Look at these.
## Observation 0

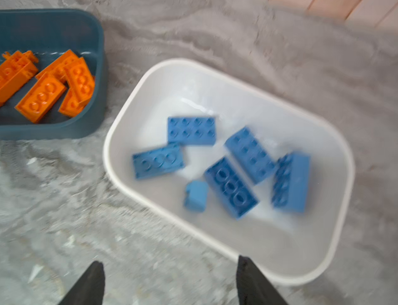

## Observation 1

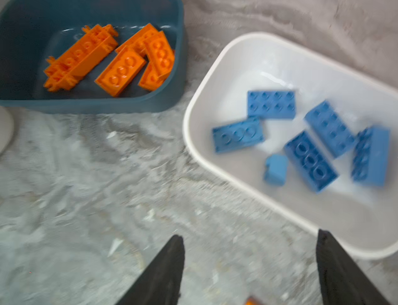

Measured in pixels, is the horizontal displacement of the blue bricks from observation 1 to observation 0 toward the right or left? left
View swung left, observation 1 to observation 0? no
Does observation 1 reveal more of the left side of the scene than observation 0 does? yes
